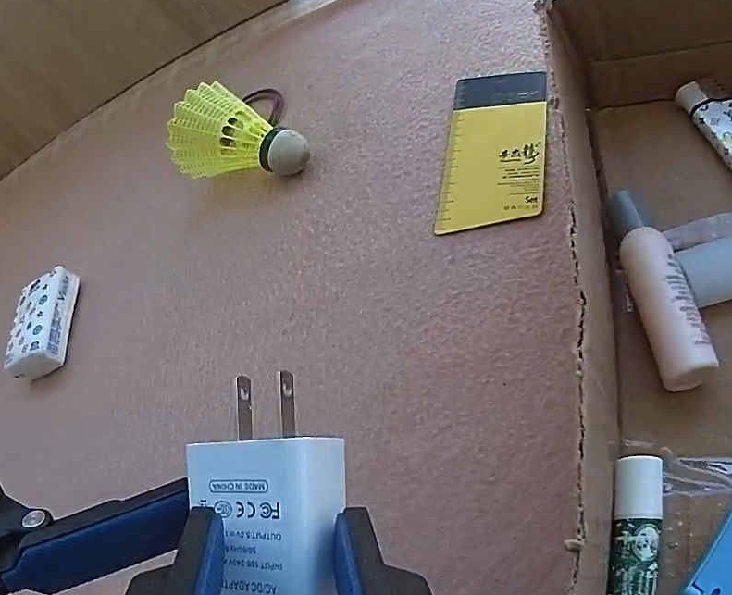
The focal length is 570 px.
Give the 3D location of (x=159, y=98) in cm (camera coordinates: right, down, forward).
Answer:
(-18.1, -18.8, 47.9)

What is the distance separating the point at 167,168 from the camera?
1.330 feet

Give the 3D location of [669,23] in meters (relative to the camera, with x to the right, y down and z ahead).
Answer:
(0.127, -0.115, 0.192)

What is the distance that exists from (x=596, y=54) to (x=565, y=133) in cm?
8.1

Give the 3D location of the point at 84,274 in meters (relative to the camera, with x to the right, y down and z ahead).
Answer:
(-0.213, -0.022, 0.400)

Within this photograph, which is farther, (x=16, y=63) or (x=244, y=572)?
(x=16, y=63)

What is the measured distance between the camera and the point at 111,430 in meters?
0.303

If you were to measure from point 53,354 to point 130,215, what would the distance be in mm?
122

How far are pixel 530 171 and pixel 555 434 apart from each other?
0.117 meters

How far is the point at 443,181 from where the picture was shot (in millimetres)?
268

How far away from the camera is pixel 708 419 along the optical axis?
0.162 metres

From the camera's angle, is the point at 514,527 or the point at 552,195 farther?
the point at 552,195

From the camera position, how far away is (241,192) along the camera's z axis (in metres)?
0.343

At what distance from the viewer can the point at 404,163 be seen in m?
0.286

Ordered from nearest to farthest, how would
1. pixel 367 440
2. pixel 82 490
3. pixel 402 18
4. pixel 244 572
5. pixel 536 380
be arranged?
pixel 244 572 < pixel 536 380 < pixel 367 440 < pixel 82 490 < pixel 402 18

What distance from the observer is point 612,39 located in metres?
0.207

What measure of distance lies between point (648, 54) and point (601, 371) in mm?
147

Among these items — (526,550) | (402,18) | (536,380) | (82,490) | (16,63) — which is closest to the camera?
(526,550)

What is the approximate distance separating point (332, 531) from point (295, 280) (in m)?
0.179

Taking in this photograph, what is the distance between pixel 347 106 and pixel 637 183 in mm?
182

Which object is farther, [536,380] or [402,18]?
[402,18]

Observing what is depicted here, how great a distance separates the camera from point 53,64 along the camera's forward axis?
50.7cm

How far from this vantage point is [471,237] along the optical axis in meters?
0.246
